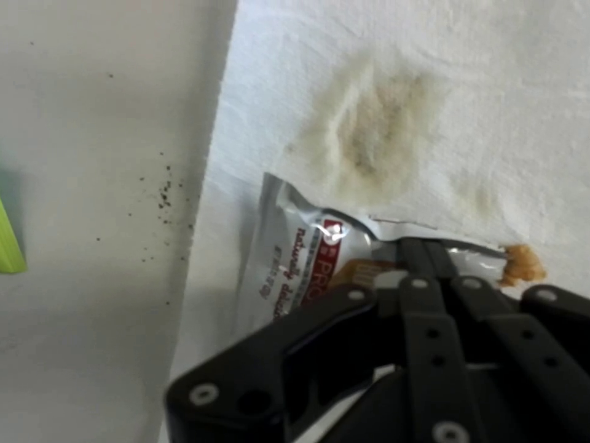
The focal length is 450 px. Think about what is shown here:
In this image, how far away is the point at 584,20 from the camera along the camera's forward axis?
0.469 ft

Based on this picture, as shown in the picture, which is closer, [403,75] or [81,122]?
[403,75]

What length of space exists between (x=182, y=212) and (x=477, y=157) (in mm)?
112

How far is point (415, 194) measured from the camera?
0.160m

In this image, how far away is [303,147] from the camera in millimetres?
164

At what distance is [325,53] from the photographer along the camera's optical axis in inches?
6.20

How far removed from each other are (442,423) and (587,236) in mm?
126

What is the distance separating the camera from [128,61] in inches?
6.64

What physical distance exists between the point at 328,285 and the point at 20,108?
13.2 cm

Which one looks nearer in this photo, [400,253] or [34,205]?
[400,253]

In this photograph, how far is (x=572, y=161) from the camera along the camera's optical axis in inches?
6.01

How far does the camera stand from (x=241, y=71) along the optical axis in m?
0.163

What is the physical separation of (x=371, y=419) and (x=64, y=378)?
16.7cm

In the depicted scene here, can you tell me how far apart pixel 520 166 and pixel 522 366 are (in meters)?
0.094

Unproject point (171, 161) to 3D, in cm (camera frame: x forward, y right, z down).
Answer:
(17.4, -4.6, -2.3)

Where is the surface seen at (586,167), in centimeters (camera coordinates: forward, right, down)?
(15.2, 10.4, -1.9)

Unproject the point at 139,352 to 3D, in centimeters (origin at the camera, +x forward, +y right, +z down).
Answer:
(19.4, -6.4, 5.4)

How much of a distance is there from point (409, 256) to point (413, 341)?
0.059m

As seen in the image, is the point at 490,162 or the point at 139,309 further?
the point at 139,309

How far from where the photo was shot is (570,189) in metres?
0.155

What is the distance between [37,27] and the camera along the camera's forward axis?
0.560 ft
